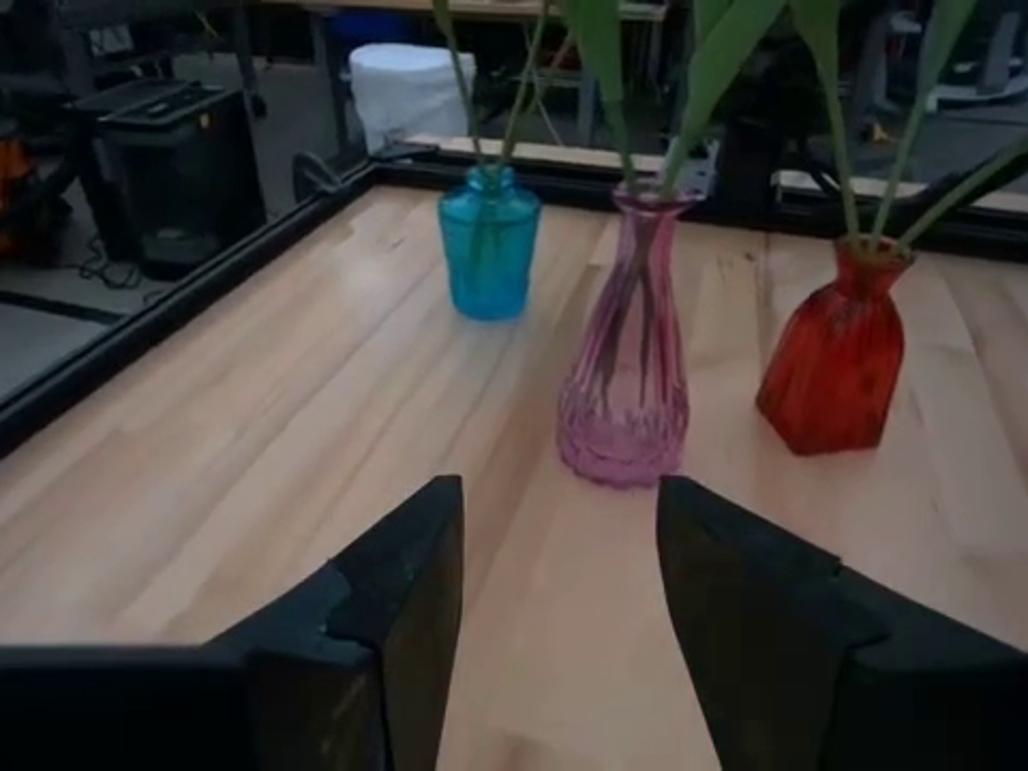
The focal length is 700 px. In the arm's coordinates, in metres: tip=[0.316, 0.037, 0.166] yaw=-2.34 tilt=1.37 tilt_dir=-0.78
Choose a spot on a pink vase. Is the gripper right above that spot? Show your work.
Pink vase: pixel (622, 399)
Going straight down, the gripper lands: below the picture
Gap right in the picture ≈ 0.050 m
Gap up in the picture ≈ 0.209 m
Picture right, in the arm's axes = (cos(yaw), sin(yaw)) = (cos(-2.34), sin(-2.34)) = (-0.696, -0.718)
Picture up, in the arm's axes = (-sin(yaw), cos(yaw)) = (0.718, -0.696)
Move = gap right × picture right + gap up × picture up = 0.050 × (-0.696, -0.718) + 0.209 × (0.718, -0.696) = (0.115, -0.181) m
New position = tip + move = (0.316, 0.037) + (0.115, -0.181) = (0.431, -0.144) m
Distance to move = √(0.115² + (-0.181)²) = 0.214 m
Lined up (within 0.02 m)? 0.214 ≥ 0.02, so no
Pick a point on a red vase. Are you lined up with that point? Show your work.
Red vase: pixel (827, 388)
Going straight down, the gripper lands: below the picture
Gap right in the picture ≈ 0.156 m
Gap up in the picture ≈ 0.218 m
Picture right, in the arm's axes = (cos(yaw), sin(yaw)) = (cos(-2.34), sin(-2.34)) = (-0.696, -0.718)
Picture up, in the arm's axes = (-sin(yaw), cos(yaw)) = (0.718, -0.696)
Move = gap right × picture right + gap up × picture up = 0.156 × (-0.696, -0.718) + 0.218 × (0.718, -0.696) = (0.048, -0.264) m
New position = tip + move = (0.316, 0.037) + (0.048, -0.264) = (0.364, -0.227) m
Distance to move = √(0.048² + (-0.264)²) = 0.268 m
Lined up (within 0.02 m)? 0.268 ≥ 0.02, so no
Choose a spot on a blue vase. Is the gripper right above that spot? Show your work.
Blue vase: pixel (489, 210)
Going straight down, the gripper lands: below the picture
Gap right in the picture ≈ -0.020 m
Gap up in the picture ≈ 0.369 m
Picture right, in the arm's axes = (cos(yaw), sin(yaw)) = (cos(-2.34), sin(-2.34)) = (-0.696, -0.718)
Picture up, in the arm's axes = (-sin(yaw), cos(yaw)) = (0.718, -0.696)
Move = gap right × picture right + gap up × picture up = -0.020 × (-0.696, -0.718) + 0.369 × (0.718, -0.696) = (0.279, -0.242) m
New position = tip + move = (0.316, 0.037) + (0.279, -0.242) = (0.595, -0.205) m
Distance to move = √(0.279² + (-0.242)²) = 0.369 m
Lined up (within 0.02 m)? 0.369 ≥ 0.02, so no
